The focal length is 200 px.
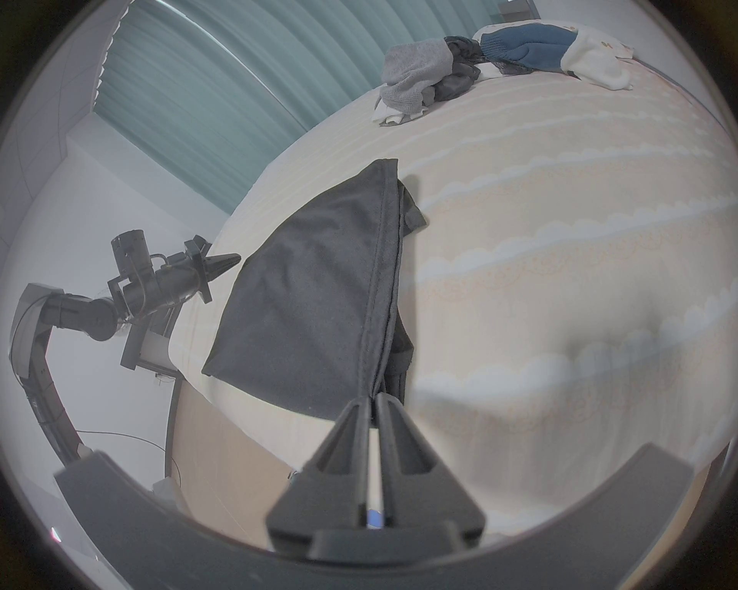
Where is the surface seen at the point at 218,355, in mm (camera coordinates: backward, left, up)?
(-228, 207, -82)

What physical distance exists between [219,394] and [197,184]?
105.11 inches

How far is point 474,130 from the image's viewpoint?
0.178 m

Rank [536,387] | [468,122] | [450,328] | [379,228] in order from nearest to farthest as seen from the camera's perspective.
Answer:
1. [536,387]
2. [450,328]
3. [379,228]
4. [468,122]

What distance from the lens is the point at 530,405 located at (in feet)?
0.234

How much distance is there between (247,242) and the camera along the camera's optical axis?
0.447 metres

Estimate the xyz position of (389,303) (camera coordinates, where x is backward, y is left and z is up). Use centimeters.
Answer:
(-12.8, -1.4, -0.5)

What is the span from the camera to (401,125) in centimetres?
28.8

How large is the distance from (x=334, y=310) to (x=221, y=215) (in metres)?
2.861

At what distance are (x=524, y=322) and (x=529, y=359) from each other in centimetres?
2.0

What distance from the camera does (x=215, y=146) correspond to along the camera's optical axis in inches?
51.10

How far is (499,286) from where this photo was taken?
0.105 meters

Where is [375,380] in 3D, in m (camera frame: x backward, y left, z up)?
(-0.105, -0.004, -0.047)

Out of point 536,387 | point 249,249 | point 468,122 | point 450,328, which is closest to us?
point 536,387

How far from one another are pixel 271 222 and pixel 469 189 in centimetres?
39.5

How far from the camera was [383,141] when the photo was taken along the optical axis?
0.934 feet

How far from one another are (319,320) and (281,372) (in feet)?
0.183

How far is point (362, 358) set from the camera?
11.6cm

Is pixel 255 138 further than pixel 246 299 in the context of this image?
Yes

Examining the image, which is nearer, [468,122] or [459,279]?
[459,279]

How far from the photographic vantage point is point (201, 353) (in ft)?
1.095

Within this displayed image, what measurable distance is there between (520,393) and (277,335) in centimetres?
18.3

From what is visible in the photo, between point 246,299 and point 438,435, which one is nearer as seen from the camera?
point 438,435
